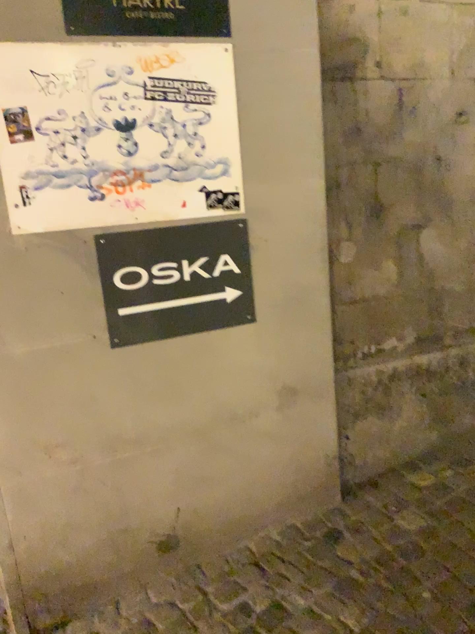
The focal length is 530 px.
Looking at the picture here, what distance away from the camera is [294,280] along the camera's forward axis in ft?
6.72

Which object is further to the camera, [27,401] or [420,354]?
[420,354]

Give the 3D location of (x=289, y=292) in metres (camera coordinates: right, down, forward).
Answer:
(0.21, -0.07, 2.05)

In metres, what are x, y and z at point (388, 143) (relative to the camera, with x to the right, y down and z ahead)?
(0.63, -0.69, 2.19)

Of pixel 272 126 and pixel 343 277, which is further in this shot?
pixel 343 277

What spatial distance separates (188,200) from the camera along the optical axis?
184 centimetres

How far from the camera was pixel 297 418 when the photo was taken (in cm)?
216

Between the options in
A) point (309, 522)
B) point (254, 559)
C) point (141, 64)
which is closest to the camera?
point (141, 64)

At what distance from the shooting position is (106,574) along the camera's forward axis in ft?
6.52

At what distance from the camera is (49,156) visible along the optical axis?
5.45ft

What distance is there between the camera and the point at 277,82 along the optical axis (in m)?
1.88

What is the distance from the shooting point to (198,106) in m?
1.79

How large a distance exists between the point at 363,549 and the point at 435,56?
201 cm

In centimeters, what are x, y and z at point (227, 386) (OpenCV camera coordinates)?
(-3, 29, 202)

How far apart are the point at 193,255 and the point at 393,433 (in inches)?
51.2

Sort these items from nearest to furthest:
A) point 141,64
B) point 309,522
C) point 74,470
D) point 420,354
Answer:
point 141,64, point 74,470, point 309,522, point 420,354

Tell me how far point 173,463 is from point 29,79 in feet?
4.59

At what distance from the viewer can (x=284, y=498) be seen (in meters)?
2.21

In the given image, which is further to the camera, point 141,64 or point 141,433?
point 141,433

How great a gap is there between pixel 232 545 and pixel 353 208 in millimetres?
1473

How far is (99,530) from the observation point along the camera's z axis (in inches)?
76.3

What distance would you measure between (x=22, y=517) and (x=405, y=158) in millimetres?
2046

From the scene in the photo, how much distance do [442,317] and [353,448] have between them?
2.40 ft
